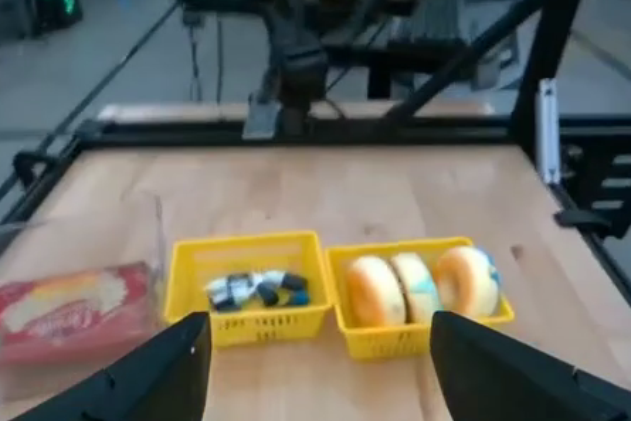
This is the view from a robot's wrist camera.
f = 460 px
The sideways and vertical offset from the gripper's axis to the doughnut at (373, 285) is 0.08 meters right and 0.12 meters down.
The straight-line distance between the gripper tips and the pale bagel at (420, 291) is 0.33 meters.
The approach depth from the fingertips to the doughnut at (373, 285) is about 0.28 meters.
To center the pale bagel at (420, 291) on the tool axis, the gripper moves 0.12 meters right and 0.13 meters down.
